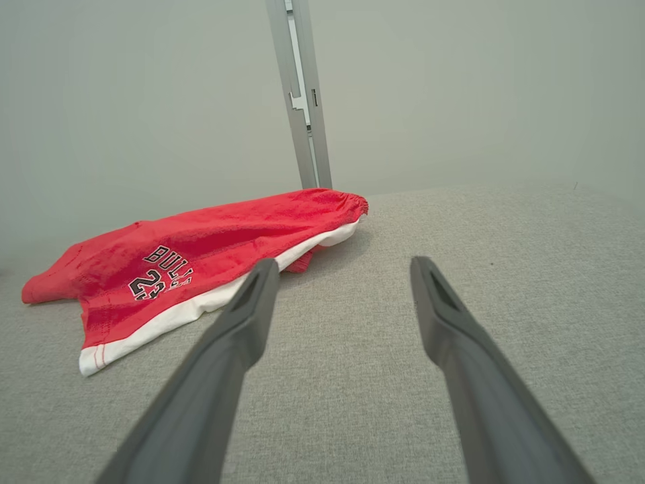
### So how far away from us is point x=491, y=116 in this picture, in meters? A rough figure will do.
0.73m, roughly.

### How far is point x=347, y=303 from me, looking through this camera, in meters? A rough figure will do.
Somewhere near 0.29m.

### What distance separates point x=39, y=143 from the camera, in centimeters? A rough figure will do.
Close to 79cm.

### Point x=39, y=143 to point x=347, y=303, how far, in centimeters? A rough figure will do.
roughly 91cm

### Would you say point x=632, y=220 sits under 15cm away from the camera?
No.

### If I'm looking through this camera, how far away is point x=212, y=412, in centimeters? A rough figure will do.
Depth: 7cm.

